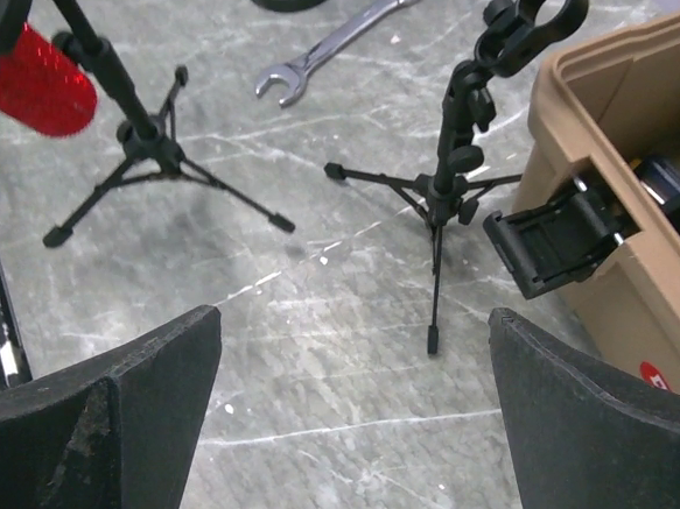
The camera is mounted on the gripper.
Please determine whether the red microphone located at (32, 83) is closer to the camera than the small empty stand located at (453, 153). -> Yes.
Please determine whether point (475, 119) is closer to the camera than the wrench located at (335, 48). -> Yes.
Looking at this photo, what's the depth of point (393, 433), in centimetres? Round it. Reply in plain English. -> In camera coordinates, point (393, 433) has a depth of 38cm.
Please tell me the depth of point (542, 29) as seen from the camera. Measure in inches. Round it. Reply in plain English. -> In this image, the depth of point (542, 29) is roughly 9in.
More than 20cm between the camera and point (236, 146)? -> Yes.
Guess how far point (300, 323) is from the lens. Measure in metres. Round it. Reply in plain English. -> The camera is separated from point (300, 323) by 0.42m.
